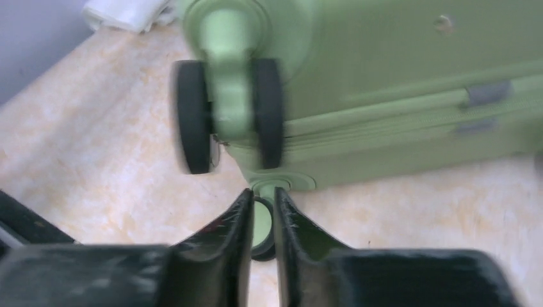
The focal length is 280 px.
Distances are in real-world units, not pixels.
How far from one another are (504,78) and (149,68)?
48.3 centimetres

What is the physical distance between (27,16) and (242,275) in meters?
0.702

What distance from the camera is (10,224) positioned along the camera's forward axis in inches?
14.03

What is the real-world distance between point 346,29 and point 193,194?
0.837 feet

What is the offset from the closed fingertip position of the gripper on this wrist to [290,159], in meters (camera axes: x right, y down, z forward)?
(0.020, -0.017, 0.095)

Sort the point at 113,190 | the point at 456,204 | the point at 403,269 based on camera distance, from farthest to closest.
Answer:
1. the point at 113,190
2. the point at 456,204
3. the point at 403,269

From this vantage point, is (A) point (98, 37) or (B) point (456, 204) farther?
(A) point (98, 37)

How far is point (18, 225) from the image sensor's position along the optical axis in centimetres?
35.4

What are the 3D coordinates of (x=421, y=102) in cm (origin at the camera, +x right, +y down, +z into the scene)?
(10.8, -3.8, 19.8)

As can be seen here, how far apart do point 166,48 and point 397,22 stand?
1.461ft

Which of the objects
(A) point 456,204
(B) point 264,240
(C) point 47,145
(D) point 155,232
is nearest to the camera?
(B) point 264,240

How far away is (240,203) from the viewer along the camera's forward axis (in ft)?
0.380

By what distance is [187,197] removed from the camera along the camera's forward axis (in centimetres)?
33.7

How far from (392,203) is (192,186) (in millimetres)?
234

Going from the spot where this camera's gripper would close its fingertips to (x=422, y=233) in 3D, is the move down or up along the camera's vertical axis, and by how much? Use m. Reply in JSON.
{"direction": "down", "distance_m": 0.058}

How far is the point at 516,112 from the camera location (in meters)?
0.219

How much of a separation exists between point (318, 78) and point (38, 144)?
0.459 meters

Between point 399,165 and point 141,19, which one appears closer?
point 399,165

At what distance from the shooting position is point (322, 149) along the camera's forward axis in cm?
23.9

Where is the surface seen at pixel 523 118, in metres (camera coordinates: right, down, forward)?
(0.209, -0.031, 0.227)

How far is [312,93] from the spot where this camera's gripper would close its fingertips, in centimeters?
8.6

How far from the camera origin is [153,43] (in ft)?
1.691

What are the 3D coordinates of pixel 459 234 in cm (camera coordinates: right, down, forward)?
(18.5, 7.8, 27.0)

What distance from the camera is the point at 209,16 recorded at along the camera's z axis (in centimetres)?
14.5

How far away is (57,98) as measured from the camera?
1.556 feet

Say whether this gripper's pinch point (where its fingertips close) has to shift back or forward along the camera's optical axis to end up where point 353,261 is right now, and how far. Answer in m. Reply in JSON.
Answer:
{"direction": "back", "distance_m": 0.117}
